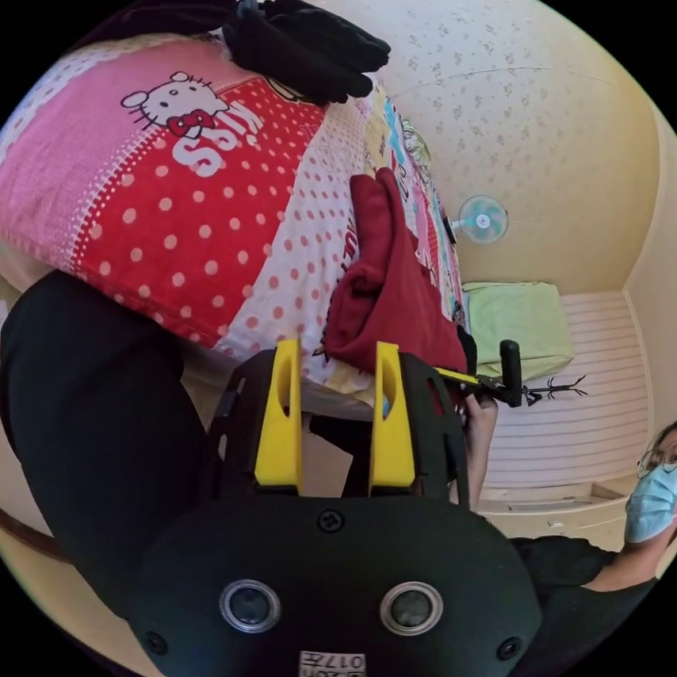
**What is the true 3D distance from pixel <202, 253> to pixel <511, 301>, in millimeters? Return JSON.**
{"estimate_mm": 2736}

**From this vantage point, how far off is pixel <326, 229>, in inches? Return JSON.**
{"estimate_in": 7.6}

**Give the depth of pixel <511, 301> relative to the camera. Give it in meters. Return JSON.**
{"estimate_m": 1.984}

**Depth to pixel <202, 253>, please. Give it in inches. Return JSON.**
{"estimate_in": 4.3}

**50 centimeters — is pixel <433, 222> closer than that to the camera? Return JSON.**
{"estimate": false}

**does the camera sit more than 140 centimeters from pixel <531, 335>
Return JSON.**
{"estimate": true}

